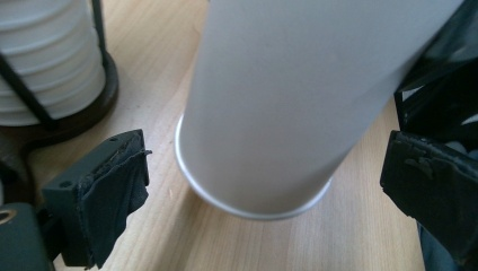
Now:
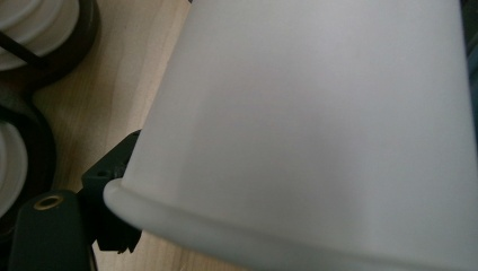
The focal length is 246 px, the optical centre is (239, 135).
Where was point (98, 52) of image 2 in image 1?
[107, 123]
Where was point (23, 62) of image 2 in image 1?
[36, 121]
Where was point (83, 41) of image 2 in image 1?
[98, 112]
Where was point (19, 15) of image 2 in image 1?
[54, 83]
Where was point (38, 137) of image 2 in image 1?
[19, 196]
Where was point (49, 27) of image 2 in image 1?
[73, 96]
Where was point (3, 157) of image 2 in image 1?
out of view
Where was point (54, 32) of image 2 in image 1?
[76, 101]
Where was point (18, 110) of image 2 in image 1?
[10, 165]
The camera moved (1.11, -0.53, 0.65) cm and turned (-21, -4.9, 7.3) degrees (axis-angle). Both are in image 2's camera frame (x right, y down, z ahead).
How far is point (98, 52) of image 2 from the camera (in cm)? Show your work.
Match in image 1: (107, 123)
Lens distortion: small
Corrected for the turn = (107, 123) rotated by (21, 4.9, -7.3) degrees = (118, 46)
Disparity in x = 118 - 98 = 20 px
Pixels from centre = 118 - 239 = -121 px
Depth = (focal length · move right - pixels from centre · move ahead) / disparity = (246 · 1.11 - (-121) · 0.65) / 20 = (273.06 - (-78.65)) / 20 = 351.71 / 20 = 17.6 cm
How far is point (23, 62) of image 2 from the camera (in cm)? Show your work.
Match in image 1: (36, 121)
Lens distortion: small
Corrected for the turn = (36, 121) rotated by (21, 4.9, -7.3) degrees = (51, 55)
Disparity in x = 51 - 23 = 28 px
Pixels from centre = 51 - 239 = -188 px
Depth = (focal length · move right - pixels from centre · move ahead) / disparity = (246 · 1.11 - (-188) · 0.65) / 28 = (273.06 - (-122.2)) / 28 = 395.26 / 28 = 14.1 cm
